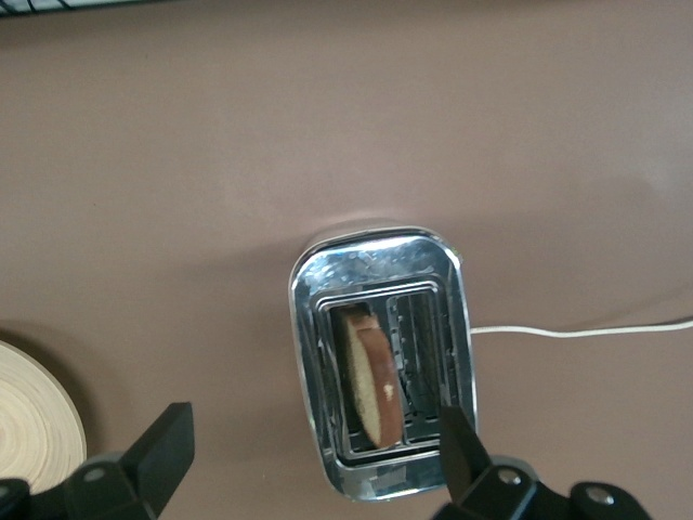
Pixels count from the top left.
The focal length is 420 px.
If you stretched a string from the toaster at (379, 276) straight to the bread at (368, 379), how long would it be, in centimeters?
Estimated: 8.6 cm.

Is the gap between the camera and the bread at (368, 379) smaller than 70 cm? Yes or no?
yes

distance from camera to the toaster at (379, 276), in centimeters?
It's about 36.0 cm away.

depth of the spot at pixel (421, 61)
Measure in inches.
It's roughly 20.2 in from the lens.

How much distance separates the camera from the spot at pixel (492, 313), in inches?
It's 22.1 in away.

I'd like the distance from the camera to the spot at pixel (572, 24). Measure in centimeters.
Roughly 51.5 cm from the viewpoint.

